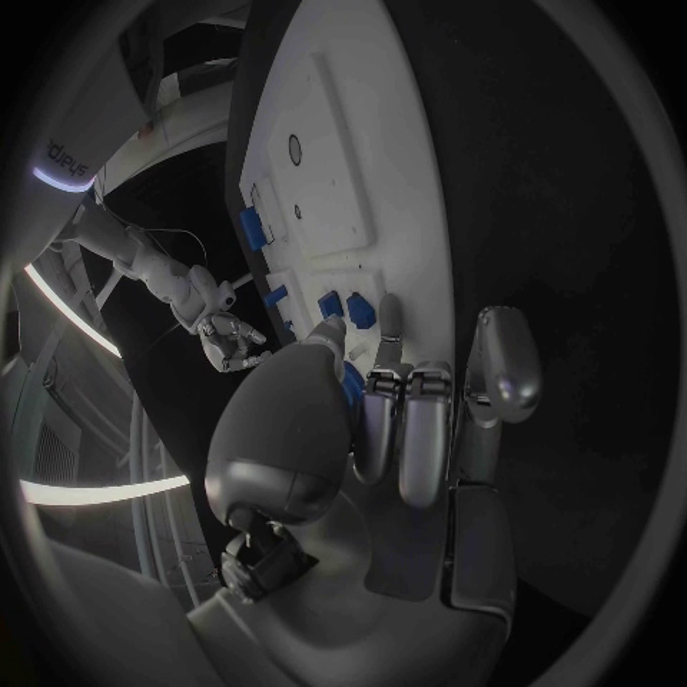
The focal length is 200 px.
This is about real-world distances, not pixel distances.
How far is pixel [206, 397] located from pixel [206, 404]? Spell it out. -> forty-five millimetres
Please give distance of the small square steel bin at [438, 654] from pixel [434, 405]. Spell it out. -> small square steel bin not found
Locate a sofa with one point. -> no sofa visible
How much extra distance from the camera does pixel [410, 322] have compared with the board at [344, 159]? Spell it out. -> thirty-seven millimetres
Roughly how far is pixel [508, 269] from pixel [364, 338] in the actual scene? Spell it out. -> one hundred forty-four millimetres
